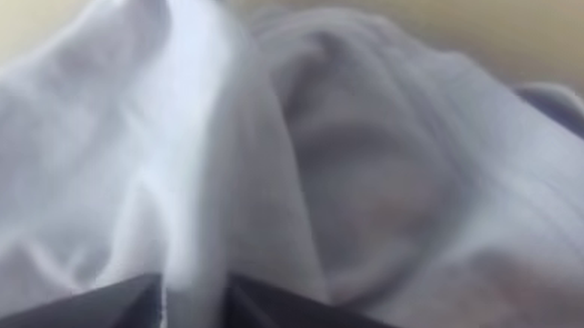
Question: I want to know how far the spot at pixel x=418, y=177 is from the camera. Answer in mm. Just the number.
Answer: 171

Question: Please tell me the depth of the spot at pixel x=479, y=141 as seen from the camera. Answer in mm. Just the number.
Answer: 174

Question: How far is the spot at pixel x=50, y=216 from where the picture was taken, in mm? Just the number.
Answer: 161

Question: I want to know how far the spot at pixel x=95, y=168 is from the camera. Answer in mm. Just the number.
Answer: 166

